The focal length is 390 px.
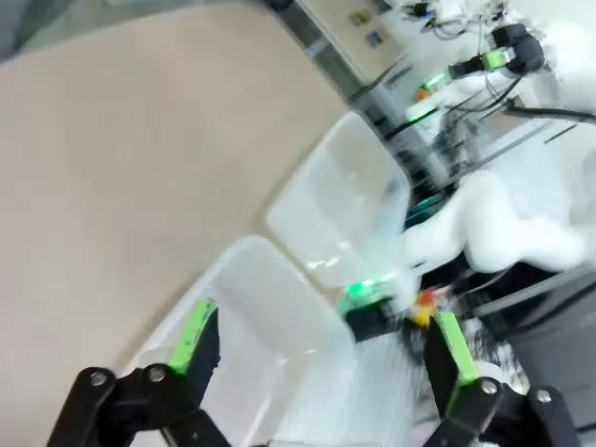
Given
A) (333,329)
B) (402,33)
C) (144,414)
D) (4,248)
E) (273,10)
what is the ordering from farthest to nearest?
(402,33) → (273,10) → (333,329) → (4,248) → (144,414)

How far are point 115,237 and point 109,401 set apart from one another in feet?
1.174

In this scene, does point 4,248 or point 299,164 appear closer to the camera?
point 4,248

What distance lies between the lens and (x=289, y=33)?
94.7 centimetres

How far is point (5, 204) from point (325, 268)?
1.559 feet

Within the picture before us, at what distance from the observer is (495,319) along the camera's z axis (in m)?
1.189

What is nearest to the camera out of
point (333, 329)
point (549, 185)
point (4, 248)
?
point (4, 248)

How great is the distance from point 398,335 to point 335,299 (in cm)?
43.4

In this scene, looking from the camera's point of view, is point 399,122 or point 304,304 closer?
point 304,304

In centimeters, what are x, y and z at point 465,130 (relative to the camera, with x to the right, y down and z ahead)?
(104.0, -57.6, 220.6)

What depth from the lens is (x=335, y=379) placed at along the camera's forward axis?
44.1 cm

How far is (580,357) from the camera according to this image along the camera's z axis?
82.96 inches

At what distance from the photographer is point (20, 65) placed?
0.383 metres

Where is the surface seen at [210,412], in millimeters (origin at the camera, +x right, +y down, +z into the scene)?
(-100, 215, 399)

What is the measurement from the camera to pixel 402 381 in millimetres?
918

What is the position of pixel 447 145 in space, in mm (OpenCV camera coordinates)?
(846, -440, 2054)

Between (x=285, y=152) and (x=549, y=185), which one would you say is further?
(x=549, y=185)

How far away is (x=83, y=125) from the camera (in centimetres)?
43.0

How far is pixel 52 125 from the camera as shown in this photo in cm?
39.8

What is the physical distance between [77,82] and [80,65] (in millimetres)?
36

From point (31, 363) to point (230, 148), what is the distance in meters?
0.431

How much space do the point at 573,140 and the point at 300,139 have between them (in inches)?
99.78

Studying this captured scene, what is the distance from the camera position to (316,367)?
0.488 m
